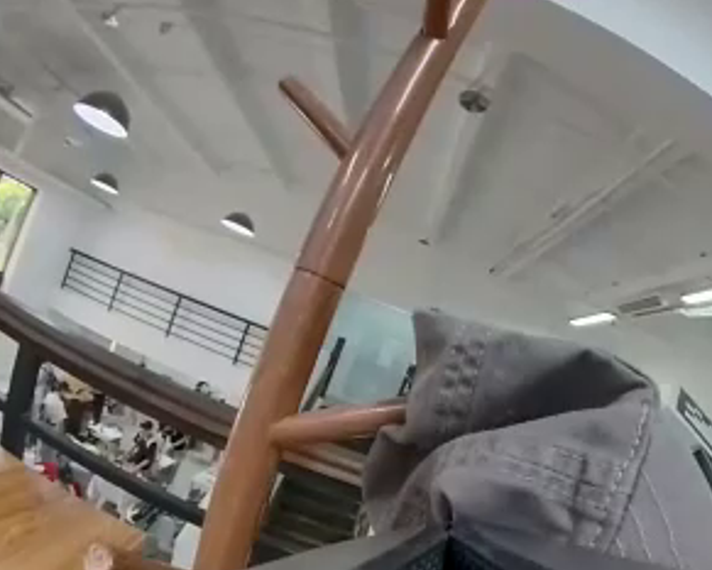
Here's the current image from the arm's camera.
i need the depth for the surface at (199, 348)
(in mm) 5044 mm
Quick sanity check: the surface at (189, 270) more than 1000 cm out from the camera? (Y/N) N
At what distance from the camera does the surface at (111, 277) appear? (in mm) 5218 mm
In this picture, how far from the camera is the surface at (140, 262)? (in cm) 518.1 cm
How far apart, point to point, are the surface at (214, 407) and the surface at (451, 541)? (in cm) 57.6 cm
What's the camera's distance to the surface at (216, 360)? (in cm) 501.7 cm
